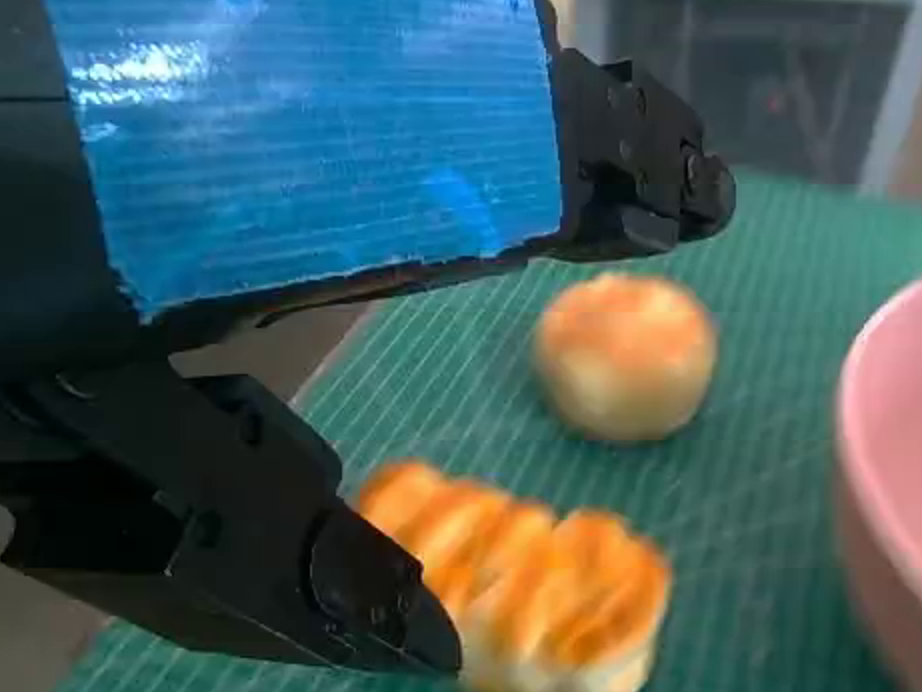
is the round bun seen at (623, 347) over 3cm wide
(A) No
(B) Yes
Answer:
(B)
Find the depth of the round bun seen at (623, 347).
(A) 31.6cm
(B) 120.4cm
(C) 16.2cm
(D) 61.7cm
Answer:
(A)
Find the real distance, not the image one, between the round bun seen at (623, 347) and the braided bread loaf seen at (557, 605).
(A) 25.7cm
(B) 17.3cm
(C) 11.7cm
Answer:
(C)
